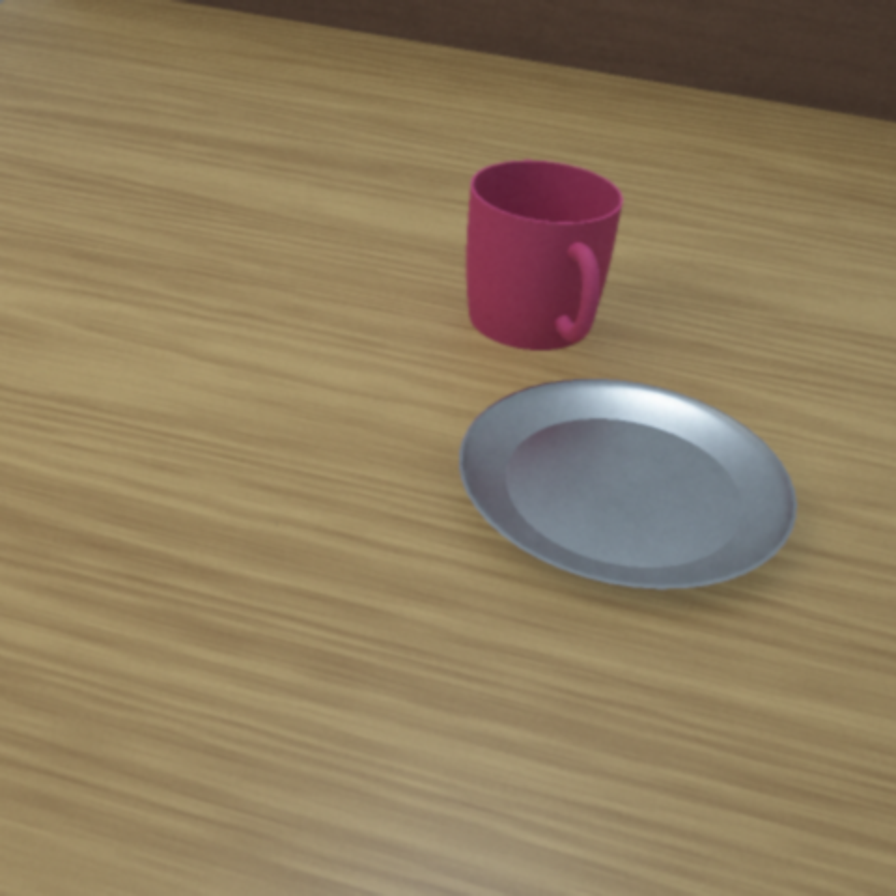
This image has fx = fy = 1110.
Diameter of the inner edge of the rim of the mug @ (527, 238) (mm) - 87 mm
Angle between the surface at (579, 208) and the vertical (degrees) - 1°
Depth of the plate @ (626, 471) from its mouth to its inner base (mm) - 10 mm
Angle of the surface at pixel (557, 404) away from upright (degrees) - 69°
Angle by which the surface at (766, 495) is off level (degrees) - 22°
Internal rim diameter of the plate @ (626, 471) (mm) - 166 mm
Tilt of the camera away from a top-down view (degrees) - 54°
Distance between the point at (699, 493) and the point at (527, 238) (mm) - 174 mm
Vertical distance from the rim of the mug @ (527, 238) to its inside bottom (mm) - 84 mm
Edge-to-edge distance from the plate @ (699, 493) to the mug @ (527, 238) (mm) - 26 mm
